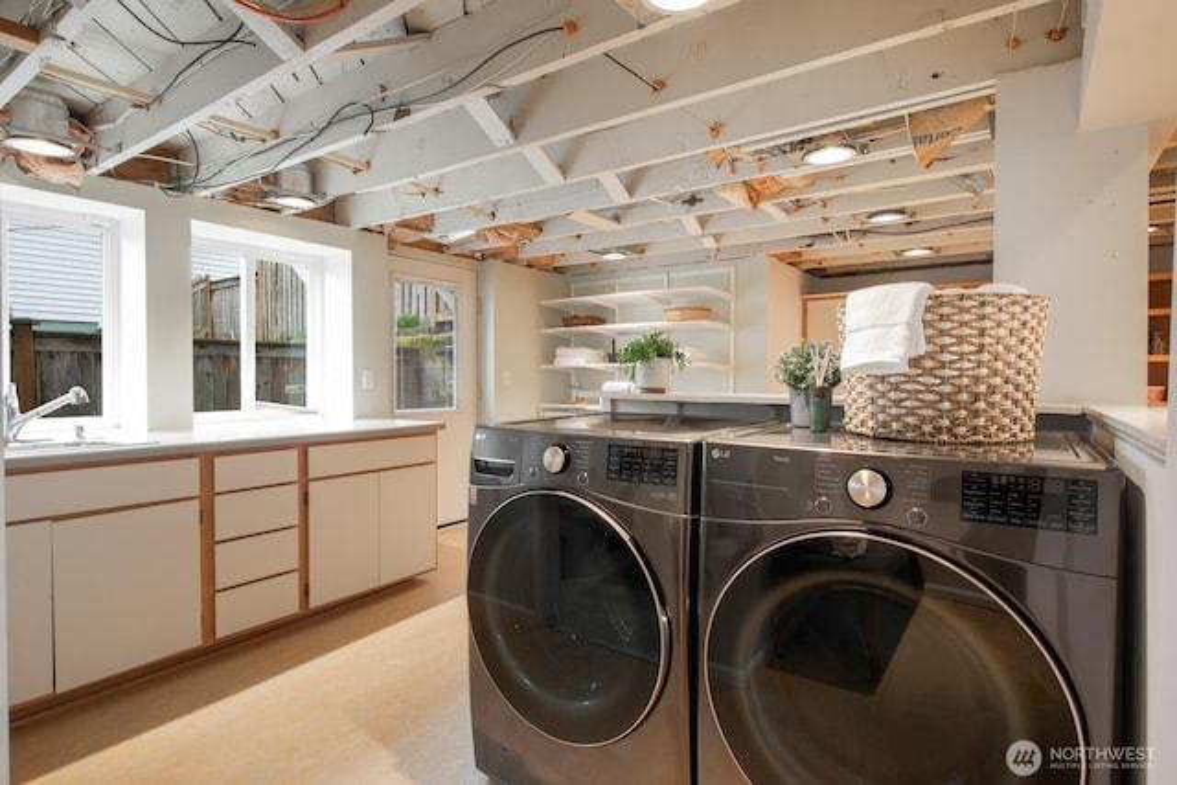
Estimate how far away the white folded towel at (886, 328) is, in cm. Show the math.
Edges: (841, 329), (924, 329)
Actual span ≈ 15.9 cm
Span in the image = 924 - 841 = 83 px
Focal length ≈ 600 px
Depth = focal length · actual span / span in the image = 600 · 15.9 / 83 = 114.9 cm
